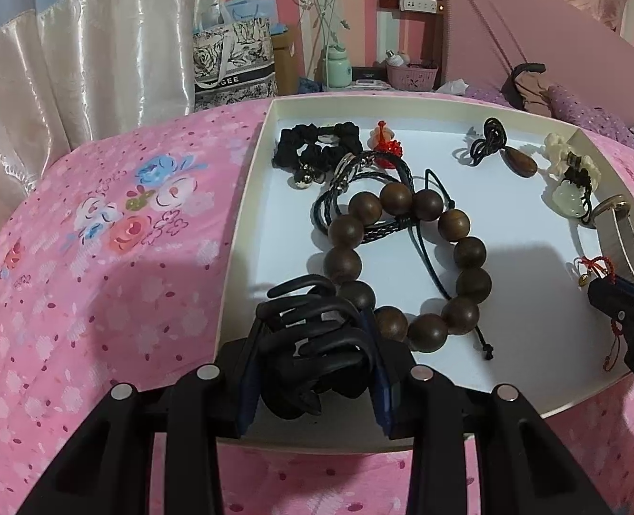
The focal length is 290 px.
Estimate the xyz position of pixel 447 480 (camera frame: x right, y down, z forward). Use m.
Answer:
(0.026, 0.044, 0.041)

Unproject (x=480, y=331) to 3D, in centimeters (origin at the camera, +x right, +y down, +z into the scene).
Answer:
(8.4, 3.9, 13.2)

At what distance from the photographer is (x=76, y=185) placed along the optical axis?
0.747 feet

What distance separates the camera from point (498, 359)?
0.125 m

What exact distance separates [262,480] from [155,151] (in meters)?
0.269

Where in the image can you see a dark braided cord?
[380, 234]

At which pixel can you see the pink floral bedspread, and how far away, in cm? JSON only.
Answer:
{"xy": [76, 252], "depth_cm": 16.4}

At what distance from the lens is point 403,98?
0.213 meters

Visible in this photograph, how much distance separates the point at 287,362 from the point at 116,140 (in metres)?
0.351

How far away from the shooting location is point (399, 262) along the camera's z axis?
0.532ft

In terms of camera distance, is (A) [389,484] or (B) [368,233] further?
(B) [368,233]

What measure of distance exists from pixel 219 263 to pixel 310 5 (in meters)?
1.092

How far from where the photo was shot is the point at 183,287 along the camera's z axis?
0.160 m

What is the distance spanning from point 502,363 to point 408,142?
0.185 m

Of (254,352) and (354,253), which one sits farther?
(354,253)

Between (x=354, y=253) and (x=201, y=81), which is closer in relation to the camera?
(x=354, y=253)

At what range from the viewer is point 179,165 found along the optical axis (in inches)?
8.64

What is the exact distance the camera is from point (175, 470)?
0.141 ft

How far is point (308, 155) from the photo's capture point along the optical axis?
0.196m
